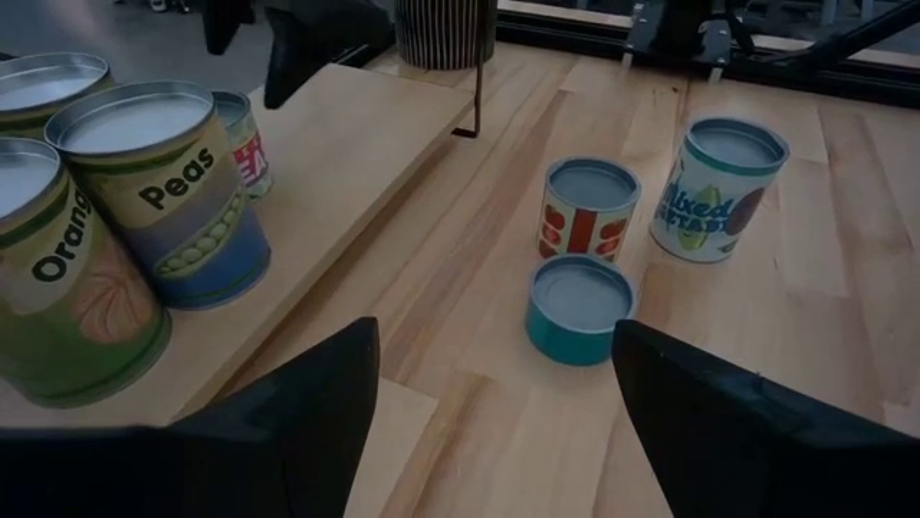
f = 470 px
After rotating the image a quarter turn to the left, would the Orange can at 58,288 sit above or below the low teal tuna can at 577,305?
1) above
2) below
2)
Seen from the camera, which direction should I sweep my arm to get from the Orange can at 58,288 over to the taller vegetable can at 713,187: left or right?
1) right
2) left
1)
In standard image coordinates, where y grows downward, which of the red-and-white can at 590,209 or the low teal tuna can at 577,305 has the smaller y value?
1) the low teal tuna can
2) the red-and-white can
2)
